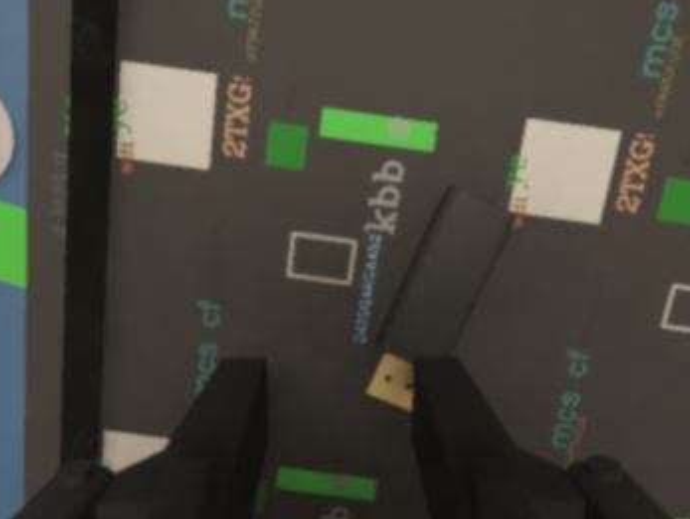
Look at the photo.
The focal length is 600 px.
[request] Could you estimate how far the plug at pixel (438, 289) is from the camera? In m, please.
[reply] Depth: 0.135 m.
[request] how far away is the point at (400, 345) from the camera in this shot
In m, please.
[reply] 0.138 m.
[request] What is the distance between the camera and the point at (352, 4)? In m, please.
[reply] 0.130 m or so.
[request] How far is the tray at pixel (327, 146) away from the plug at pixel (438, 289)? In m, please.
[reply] They're about 0.041 m apart.
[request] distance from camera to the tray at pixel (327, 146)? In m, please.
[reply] Maybe 0.137 m.
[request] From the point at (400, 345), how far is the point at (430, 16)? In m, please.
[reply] 0.073 m or so.
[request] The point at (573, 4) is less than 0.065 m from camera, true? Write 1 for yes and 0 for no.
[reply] 0
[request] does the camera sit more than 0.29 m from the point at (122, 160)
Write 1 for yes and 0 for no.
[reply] 0
